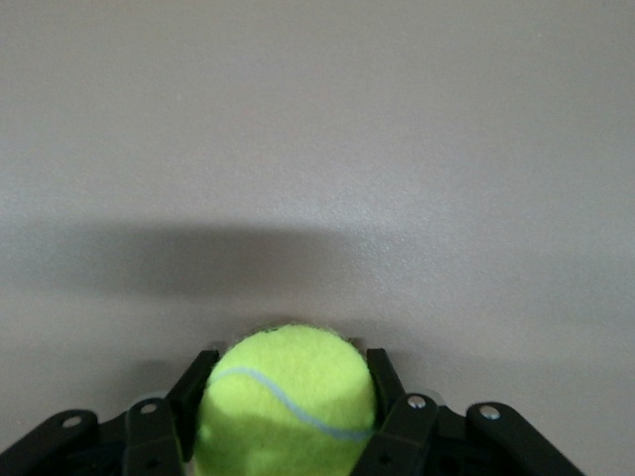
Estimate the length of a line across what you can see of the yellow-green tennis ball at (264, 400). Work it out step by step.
Real size ≈ 5.8 cm
Endpoints: (201, 400), (374, 400)
Size in pixels = 374 - 201 = 173 px
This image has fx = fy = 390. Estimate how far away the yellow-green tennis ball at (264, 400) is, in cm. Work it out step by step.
Depth = focal length · real size / size in pixels = 390 · 5.8 / 173 = 13.1 cm
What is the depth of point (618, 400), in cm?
16.7
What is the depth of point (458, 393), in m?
0.163
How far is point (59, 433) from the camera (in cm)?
10.2
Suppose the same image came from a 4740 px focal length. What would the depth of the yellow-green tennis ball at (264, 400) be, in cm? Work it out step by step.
Depth = focal length · real size / size in pixels = 4740 · 5.8 / 173 = 158.9 cm
